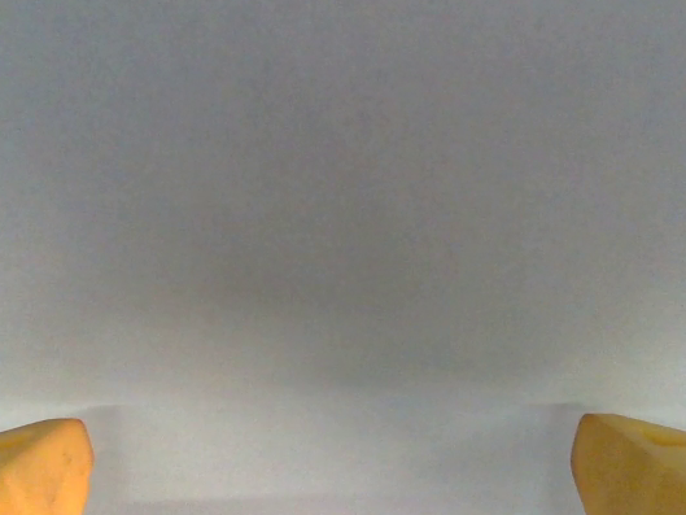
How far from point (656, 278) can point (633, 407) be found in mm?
29

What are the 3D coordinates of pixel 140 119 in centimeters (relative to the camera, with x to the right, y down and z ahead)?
(-3.4, -2.3, 8.3)

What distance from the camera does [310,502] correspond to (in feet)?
0.37

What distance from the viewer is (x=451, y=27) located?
0.259 ft

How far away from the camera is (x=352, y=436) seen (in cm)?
10.7

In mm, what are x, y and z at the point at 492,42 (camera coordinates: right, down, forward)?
(23, -34, 80)

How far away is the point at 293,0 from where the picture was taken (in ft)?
0.25

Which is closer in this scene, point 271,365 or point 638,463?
point 638,463

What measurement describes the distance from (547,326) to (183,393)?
0.07m

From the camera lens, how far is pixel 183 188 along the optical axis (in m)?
0.09

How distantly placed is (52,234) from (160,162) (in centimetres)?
2.5

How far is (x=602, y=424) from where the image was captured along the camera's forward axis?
0.09m

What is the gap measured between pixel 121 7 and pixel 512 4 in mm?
61

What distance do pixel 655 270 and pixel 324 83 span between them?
68mm

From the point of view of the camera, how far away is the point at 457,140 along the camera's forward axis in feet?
0.28

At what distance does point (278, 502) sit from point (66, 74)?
9.6cm

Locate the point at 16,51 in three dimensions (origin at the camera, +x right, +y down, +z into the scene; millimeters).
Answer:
(-53, -33, 79)

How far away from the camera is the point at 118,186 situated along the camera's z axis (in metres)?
0.09

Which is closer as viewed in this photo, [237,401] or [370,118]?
[370,118]

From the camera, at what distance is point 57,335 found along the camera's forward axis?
0.10m
